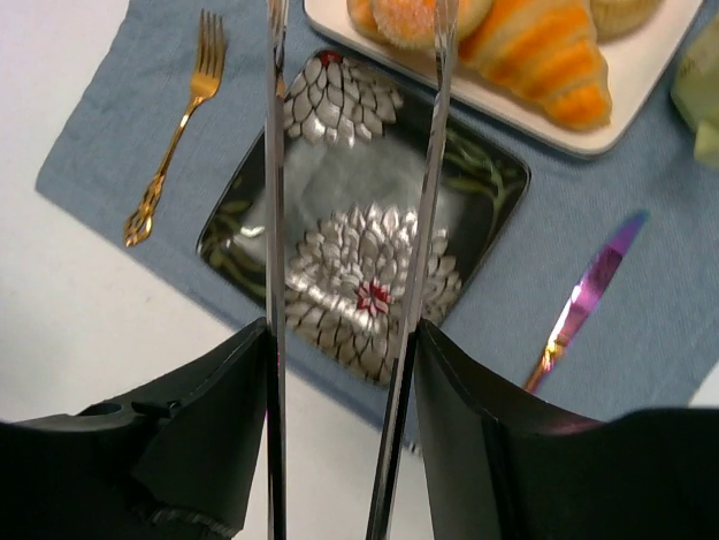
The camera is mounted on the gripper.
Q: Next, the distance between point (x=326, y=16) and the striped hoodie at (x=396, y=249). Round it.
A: I can't see the striped hoodie here.
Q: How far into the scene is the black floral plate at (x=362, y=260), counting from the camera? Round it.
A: Maybe 34cm.
